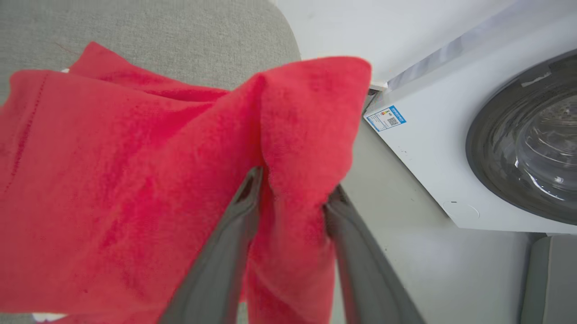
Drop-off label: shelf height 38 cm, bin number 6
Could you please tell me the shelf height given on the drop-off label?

The shelf height on the label is 38 cm.

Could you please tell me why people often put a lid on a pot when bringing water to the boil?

A lid keeps the heat and steam in, so the water boils sooner and uses less energy.

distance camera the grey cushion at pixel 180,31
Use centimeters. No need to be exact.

20 cm

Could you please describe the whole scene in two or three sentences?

A gripper at the bottom of the view is pinching a piece of bright red fabric, which is spread over a grey textured surface on the left. On the right is a white appliance with a round dark-rimmed door, which looks like a front-loading washing machine, and it has a small blue and white sticker. A plain, pale floor is visible between them.

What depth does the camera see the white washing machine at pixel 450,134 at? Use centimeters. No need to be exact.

58 cm

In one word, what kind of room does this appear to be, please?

Laundry

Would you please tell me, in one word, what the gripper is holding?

Fabric

